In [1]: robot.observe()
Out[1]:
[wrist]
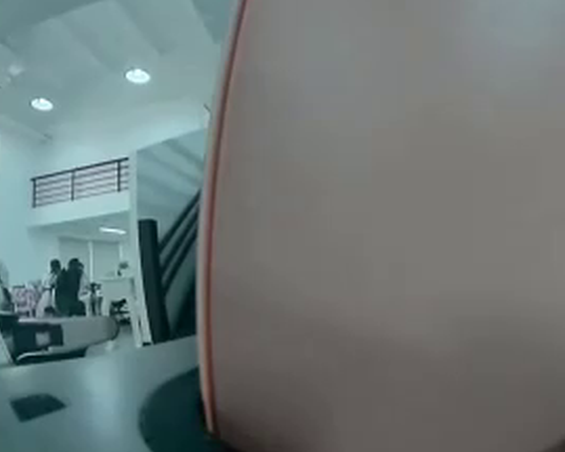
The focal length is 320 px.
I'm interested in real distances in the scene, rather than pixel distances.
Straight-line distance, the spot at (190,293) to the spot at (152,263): 0.81 m.
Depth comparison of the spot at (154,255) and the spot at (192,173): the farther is the spot at (192,173).
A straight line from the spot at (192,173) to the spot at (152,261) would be 1.95 m long.
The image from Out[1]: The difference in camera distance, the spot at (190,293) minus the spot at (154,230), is 0.60 m.
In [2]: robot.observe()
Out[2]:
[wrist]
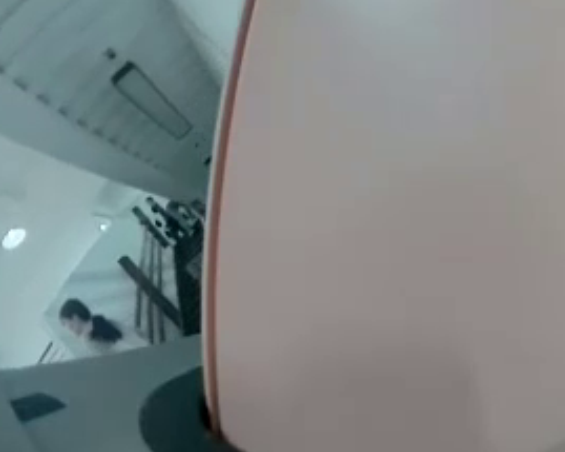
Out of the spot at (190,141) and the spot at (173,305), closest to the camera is the spot at (190,141).
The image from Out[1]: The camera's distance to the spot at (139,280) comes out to 3.37 m.
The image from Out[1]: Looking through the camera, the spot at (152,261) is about 3.40 m away.
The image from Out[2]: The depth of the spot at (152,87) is 2.23 m.
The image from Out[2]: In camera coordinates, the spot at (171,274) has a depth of 5.75 m.
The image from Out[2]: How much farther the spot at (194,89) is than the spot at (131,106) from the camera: 0.43 m.
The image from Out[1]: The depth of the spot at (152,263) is 3.40 m.
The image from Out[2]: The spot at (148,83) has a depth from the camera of 2.17 m.
